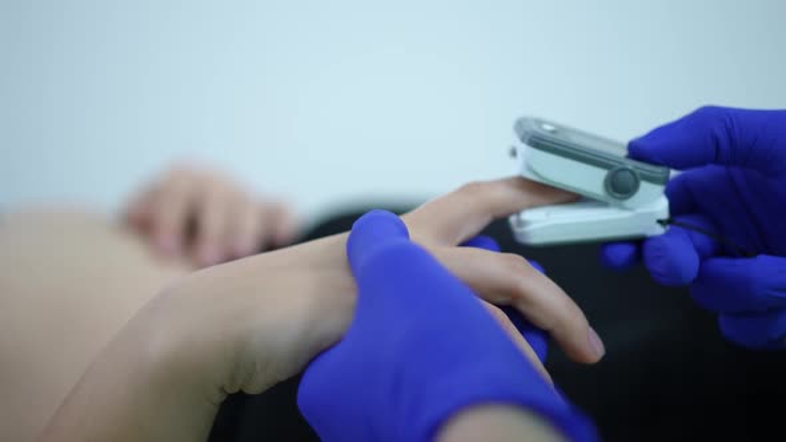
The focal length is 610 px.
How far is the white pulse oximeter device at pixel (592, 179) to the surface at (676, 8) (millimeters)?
That's roughly 151 mm.

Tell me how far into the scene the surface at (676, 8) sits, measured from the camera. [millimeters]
About 311 mm.

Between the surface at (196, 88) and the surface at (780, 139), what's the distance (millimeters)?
Looks like 265 mm.

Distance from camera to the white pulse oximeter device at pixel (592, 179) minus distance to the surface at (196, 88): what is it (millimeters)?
Estimated -104 mm.

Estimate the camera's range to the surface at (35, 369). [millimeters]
About 236 mm from the camera.

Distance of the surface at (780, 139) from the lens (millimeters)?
It's about 217 mm away.

